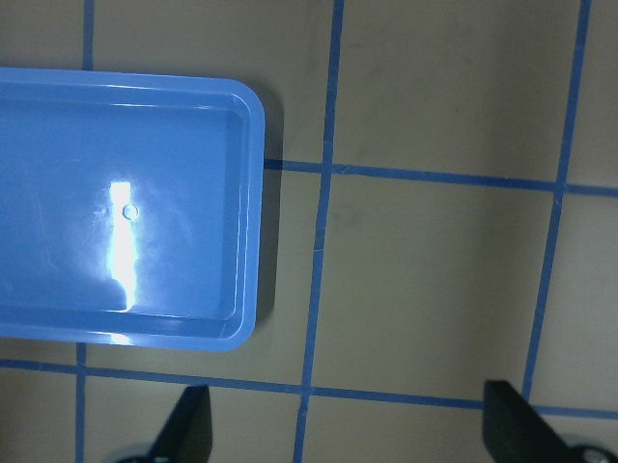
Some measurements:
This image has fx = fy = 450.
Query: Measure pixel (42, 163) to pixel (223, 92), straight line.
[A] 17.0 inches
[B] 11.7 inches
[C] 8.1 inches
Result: [C]
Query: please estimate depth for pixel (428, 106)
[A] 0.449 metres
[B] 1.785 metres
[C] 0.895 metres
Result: [A]
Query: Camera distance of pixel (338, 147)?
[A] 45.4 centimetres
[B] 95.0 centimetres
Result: [A]
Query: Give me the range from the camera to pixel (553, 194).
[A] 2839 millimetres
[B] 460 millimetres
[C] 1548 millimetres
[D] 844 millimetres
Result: [B]
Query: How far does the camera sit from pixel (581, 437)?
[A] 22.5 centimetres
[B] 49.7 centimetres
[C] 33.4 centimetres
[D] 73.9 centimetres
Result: [B]
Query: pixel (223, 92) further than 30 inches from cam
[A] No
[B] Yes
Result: [A]
